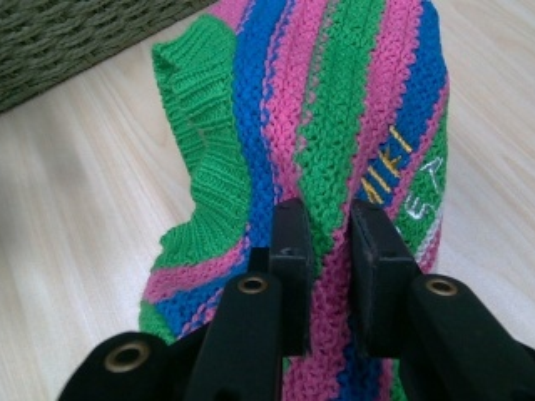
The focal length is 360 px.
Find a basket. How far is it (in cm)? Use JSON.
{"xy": [14, 45], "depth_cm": 26.1}
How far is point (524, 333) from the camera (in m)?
0.197
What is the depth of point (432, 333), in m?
0.057
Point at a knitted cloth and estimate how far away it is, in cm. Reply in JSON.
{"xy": [303, 81], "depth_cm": 10.9}
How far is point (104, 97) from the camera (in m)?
0.290
